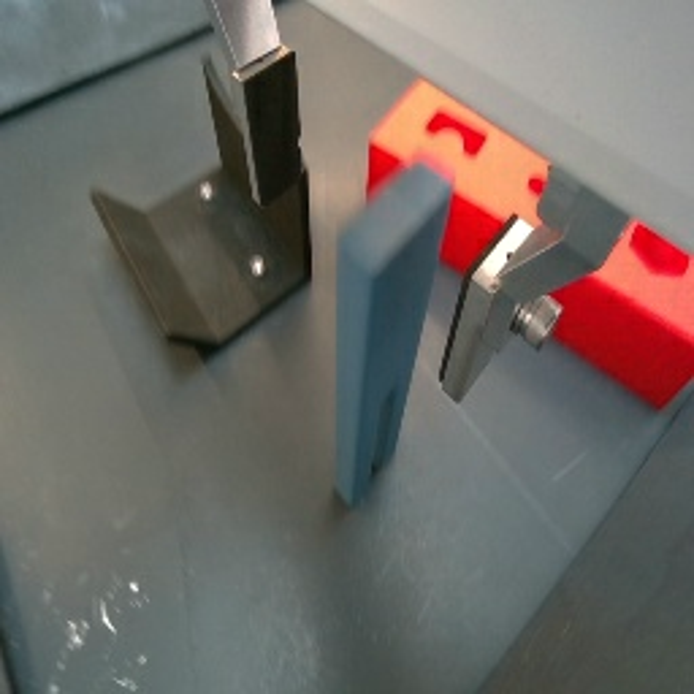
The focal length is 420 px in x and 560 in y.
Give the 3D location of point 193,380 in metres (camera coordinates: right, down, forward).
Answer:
(-0.094, 0.016, 0.272)

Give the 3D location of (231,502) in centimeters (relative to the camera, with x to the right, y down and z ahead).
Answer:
(-6.1, 6.6, 23.9)

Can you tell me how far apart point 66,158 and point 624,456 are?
18.08 inches

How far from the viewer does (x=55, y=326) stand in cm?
28.9

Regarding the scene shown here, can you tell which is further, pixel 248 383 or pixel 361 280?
pixel 248 383

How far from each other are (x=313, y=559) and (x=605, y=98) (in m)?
0.208

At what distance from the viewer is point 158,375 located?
274mm

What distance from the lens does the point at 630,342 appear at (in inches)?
10.01

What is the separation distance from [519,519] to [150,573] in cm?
20.2

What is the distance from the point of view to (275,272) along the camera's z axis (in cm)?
30.3

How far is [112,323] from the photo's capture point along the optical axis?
291 mm

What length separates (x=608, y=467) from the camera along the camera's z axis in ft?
0.822

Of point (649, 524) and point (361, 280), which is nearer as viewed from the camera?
point (361, 280)

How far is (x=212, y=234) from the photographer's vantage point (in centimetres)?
31.8

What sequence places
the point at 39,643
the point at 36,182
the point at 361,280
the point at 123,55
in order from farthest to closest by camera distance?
1. the point at 123,55
2. the point at 36,182
3. the point at 39,643
4. the point at 361,280

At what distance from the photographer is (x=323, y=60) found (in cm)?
43.6

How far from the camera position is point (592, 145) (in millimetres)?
64

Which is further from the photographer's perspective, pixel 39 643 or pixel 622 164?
pixel 39 643

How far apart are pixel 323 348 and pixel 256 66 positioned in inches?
6.33

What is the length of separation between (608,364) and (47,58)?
0.511 meters

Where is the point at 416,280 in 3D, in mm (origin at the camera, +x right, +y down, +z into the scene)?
(26, -17, 144)

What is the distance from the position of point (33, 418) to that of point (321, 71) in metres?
0.341

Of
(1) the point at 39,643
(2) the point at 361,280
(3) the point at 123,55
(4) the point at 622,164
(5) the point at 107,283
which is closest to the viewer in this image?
(4) the point at 622,164
